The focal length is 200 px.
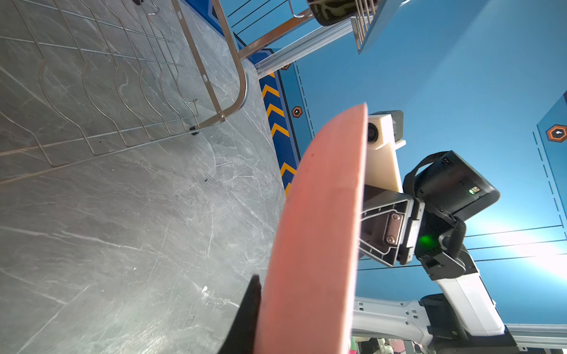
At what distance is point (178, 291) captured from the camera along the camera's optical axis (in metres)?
0.300

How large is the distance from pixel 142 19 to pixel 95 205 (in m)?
0.320

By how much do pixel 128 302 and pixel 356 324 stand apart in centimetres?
42.1

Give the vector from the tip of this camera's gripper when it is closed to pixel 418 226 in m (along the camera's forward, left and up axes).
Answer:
(0.103, -0.142, 0.002)

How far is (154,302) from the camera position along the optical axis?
0.267m

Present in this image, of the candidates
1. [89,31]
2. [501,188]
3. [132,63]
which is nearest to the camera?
[89,31]

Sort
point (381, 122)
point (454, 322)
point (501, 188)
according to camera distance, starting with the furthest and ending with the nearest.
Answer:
point (501, 188)
point (454, 322)
point (381, 122)

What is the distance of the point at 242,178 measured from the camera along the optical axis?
20.69 inches

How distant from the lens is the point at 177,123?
1.224 ft

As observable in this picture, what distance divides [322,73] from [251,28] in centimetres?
29.9

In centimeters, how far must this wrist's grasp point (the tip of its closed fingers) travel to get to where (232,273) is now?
35.9

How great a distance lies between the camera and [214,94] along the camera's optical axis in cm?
35.4

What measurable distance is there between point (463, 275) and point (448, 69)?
0.632 metres

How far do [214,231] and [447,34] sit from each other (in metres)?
0.875

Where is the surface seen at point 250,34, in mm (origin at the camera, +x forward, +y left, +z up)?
(682, 88, 448)

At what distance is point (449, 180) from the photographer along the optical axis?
22.4 cm

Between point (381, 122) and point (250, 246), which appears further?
point (250, 246)

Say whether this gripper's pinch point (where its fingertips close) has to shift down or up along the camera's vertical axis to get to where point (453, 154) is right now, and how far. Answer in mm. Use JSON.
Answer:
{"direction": "up", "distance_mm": 72}

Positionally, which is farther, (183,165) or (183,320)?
(183,165)

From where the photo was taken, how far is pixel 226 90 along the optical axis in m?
0.558

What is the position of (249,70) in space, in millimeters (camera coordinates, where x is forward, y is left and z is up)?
(728, 100, 355)

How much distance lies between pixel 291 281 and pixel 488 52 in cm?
90.5

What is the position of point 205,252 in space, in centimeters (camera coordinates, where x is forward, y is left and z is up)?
(36.3, 13.0, -13.4)

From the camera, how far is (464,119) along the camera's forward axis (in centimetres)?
62.0

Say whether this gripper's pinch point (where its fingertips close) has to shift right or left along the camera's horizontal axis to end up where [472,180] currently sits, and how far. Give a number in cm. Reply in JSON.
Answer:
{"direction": "right", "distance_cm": 21.1}

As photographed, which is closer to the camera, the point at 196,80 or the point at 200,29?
the point at 196,80

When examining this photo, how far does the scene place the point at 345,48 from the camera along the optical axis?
74.0 centimetres
